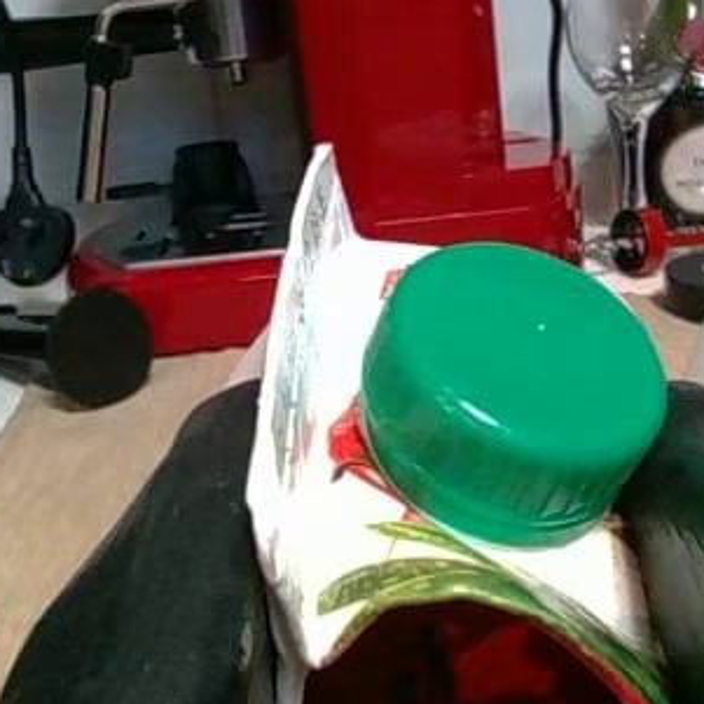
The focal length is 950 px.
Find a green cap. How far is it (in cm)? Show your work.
Location: (511, 375)
Edges: (377, 330), (636, 459)
Size in pixels = √((636 − 377)² + (459 − 330)²) = 289 px
Real size ≈ 2.4 cm
Depth = focal length × real size / size in pixels = 950 × 2.4 / 289 = 7.9 cm
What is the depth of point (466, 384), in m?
0.075
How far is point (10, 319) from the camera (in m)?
0.444
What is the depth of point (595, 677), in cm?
8.0
